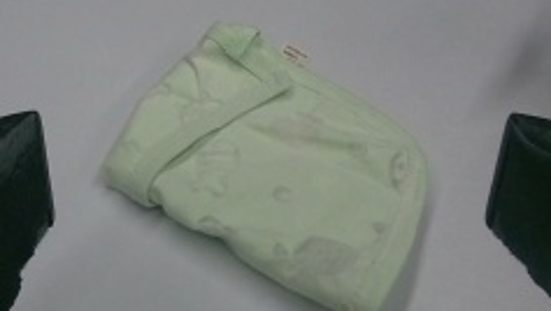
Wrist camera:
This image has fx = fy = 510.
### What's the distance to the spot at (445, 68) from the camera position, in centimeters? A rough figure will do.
31 cm

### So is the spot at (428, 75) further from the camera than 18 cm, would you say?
yes

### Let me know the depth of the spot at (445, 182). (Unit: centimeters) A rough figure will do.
25 cm

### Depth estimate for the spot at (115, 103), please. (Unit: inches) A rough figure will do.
11 in

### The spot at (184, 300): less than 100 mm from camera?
no

